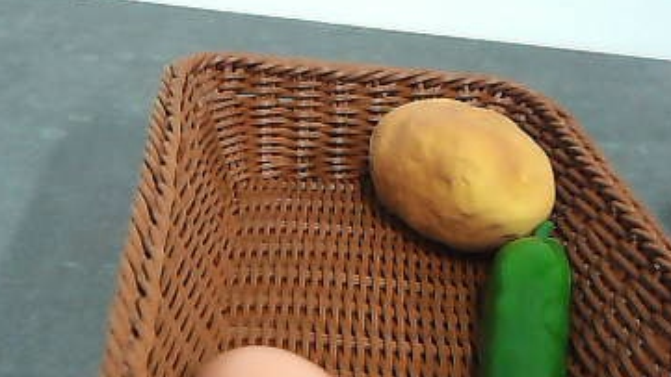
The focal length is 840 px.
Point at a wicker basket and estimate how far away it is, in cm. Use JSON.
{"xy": [183, 201], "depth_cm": 32.0}
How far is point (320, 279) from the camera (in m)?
0.363
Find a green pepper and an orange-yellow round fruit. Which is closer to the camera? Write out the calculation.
Green pepper: at (525, 351), depth: about 29.2 cm
Orange-yellow round fruit: at (460, 171), depth: about 35.3 cm
Compare the depths: 29.2 < 35.3
Closer to the camera: green pepper
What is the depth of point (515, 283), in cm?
32.0
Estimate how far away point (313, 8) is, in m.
0.715
